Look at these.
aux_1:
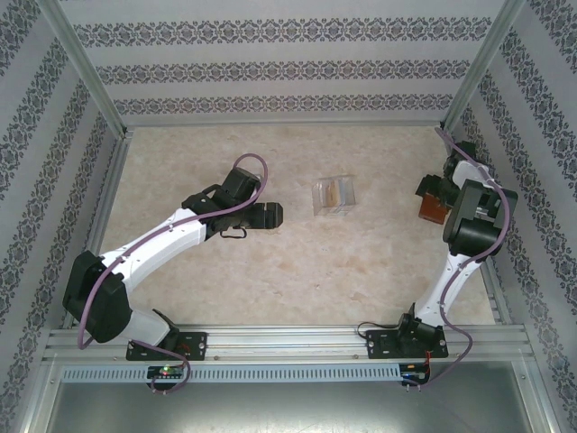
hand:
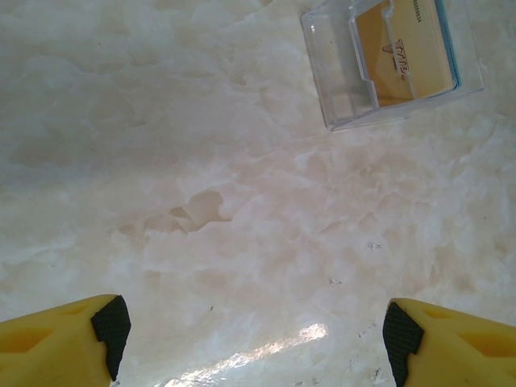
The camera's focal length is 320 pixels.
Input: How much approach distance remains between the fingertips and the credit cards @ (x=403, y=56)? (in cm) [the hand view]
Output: 20.8
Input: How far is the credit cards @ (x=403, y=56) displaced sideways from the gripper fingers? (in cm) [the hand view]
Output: 11.9 to the right
